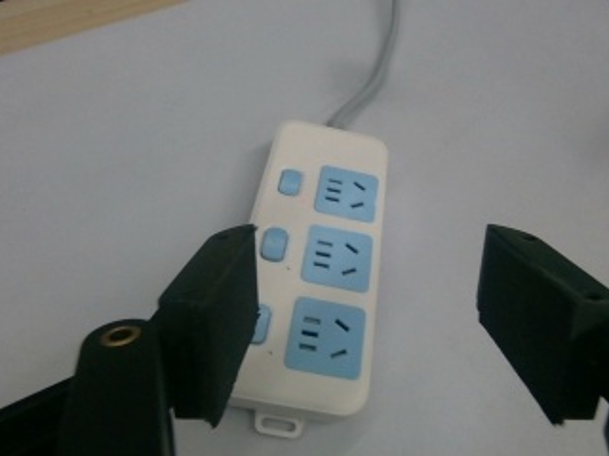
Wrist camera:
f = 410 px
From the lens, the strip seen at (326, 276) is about 0.207 m away.
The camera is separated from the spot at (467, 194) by 0.284 m.
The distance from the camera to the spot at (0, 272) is 0.221 m.
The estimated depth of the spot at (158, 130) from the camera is 0.281 m.
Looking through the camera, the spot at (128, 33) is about 0.328 m away.
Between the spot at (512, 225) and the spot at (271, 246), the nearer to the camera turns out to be the spot at (271, 246).
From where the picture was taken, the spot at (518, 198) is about 0.288 m away.
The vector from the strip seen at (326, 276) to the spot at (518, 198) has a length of 0.171 m.
